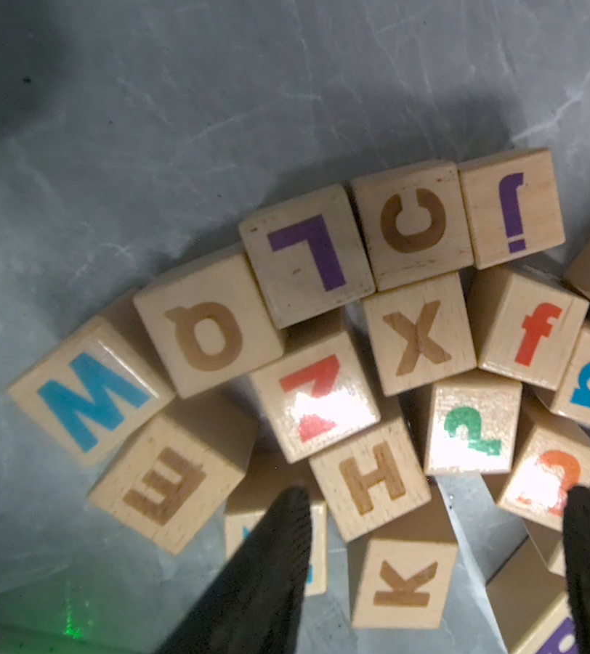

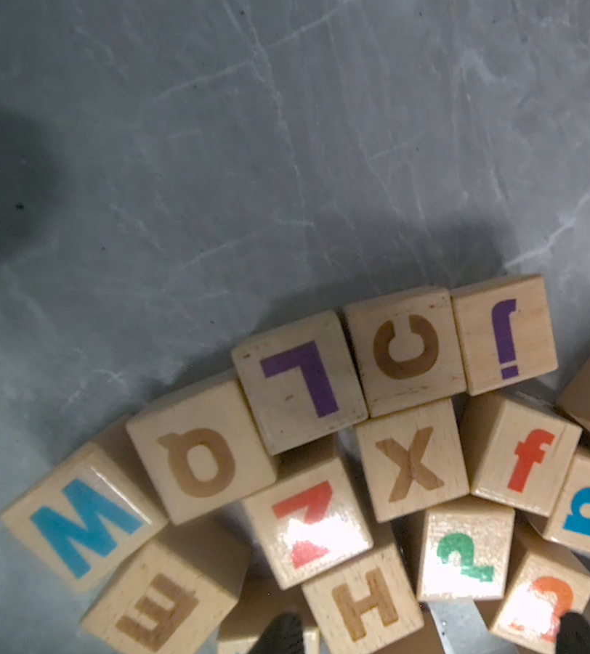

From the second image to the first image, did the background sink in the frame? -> no
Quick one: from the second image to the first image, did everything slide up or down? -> up
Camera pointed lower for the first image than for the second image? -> yes
